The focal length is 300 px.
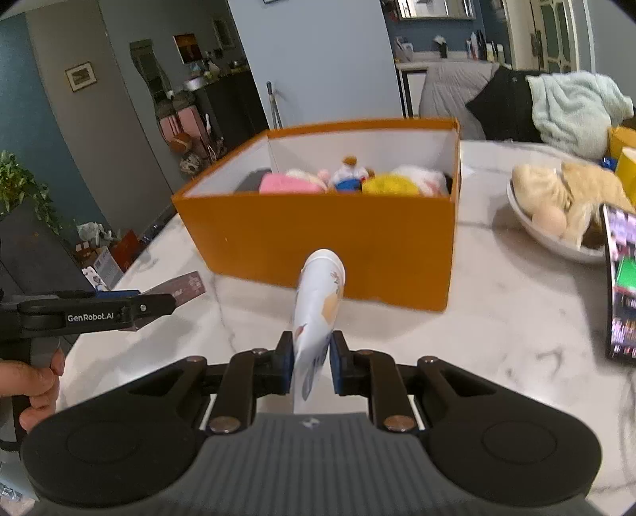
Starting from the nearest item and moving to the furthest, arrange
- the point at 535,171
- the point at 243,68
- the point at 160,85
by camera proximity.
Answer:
the point at 535,171, the point at 160,85, the point at 243,68

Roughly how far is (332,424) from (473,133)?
97.3 cm

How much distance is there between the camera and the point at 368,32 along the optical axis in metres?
1.33

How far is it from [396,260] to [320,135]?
26.2 cm

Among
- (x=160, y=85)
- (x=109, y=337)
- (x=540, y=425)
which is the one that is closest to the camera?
(x=540, y=425)

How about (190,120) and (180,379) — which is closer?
(180,379)

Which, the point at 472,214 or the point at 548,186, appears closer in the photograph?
the point at 548,186

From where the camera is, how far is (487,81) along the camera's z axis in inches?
25.63

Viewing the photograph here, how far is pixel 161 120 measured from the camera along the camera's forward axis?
2391 mm

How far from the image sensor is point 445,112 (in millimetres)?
795

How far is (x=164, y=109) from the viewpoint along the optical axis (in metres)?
2.34

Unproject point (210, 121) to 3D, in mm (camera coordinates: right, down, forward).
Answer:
(-1030, -1461, 2601)

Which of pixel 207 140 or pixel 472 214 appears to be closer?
pixel 472 214

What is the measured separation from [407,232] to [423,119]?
21.3cm

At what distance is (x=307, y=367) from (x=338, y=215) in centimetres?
13.4

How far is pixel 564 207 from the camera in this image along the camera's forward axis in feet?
0.83

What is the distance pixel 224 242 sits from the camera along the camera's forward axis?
317mm

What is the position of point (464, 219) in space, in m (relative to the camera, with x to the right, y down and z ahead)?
(0.191, -0.061, 0.341)

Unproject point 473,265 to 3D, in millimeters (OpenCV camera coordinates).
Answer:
(168, -2, 282)

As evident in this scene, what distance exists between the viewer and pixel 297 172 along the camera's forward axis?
359mm

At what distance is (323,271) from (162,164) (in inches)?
110.16

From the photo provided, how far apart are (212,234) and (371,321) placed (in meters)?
0.19

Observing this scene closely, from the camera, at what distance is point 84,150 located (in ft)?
5.19
